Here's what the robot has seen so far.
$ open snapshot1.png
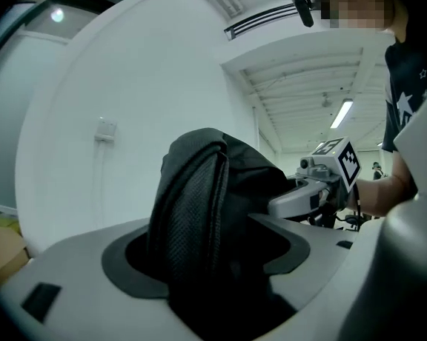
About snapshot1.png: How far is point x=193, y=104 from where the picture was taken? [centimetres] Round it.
74
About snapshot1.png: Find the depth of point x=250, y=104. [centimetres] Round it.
182
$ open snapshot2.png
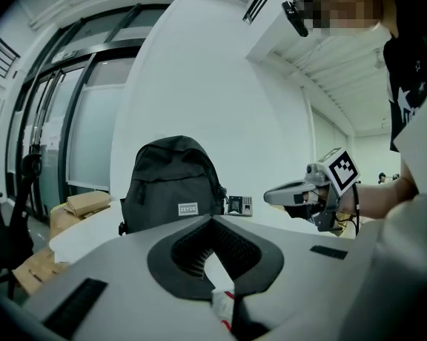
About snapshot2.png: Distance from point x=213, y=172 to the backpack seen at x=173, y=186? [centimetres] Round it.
12
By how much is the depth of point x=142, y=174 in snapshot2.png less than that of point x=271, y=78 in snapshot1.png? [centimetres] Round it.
106
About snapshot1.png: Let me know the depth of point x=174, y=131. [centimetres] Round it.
63
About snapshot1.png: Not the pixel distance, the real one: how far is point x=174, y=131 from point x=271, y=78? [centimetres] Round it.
186
